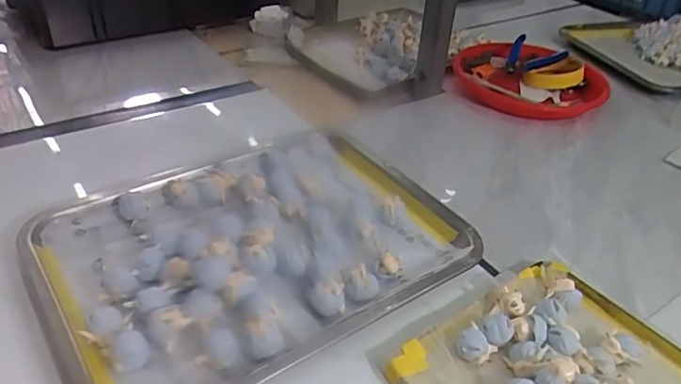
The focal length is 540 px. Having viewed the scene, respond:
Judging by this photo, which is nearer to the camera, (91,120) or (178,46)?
(91,120)

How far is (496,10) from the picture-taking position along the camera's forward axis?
48.46 inches

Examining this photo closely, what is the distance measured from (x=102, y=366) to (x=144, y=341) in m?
0.032

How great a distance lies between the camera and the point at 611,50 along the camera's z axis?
1.066 metres

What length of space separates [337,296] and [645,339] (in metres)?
0.257

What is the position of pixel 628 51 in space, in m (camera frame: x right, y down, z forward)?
(0.568, -0.277, 1.065)

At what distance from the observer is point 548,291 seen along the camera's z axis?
1.529 feet

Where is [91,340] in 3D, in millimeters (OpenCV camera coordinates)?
(-179, 107, 389)

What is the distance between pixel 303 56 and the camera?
935mm

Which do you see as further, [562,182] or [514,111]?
[514,111]

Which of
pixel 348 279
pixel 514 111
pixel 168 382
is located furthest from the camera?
pixel 514 111

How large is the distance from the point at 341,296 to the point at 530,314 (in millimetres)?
150

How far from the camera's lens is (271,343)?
0.393 m

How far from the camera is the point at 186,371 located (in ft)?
1.270

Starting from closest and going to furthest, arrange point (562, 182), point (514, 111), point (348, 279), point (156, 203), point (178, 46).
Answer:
point (348, 279) < point (156, 203) < point (562, 182) < point (514, 111) < point (178, 46)

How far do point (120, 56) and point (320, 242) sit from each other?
0.619 m

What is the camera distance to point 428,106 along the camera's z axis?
0.753 m

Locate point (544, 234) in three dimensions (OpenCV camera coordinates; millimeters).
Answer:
(208, 44, 552)

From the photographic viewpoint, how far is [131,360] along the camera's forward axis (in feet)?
1.252

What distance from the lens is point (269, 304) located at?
0.412 meters

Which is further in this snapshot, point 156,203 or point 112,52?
point 112,52

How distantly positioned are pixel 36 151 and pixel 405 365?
47.9 cm

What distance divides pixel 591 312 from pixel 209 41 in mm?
778
